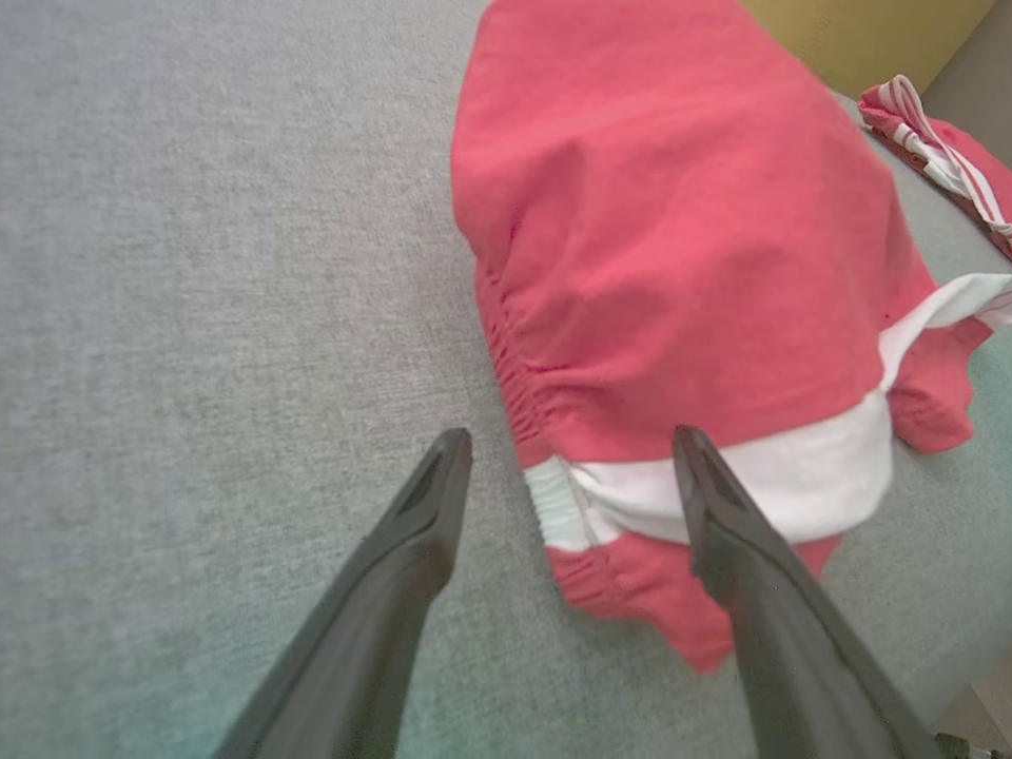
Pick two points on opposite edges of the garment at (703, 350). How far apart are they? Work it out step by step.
Actual size ≈ 13.1 cm
Edge pixels: (458, 106), (869, 516)
Size in pixels = √((869 − 458)² + (516 − 106)²) = 581 px
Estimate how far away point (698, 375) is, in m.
0.105
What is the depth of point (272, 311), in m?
0.125
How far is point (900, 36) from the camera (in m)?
0.662
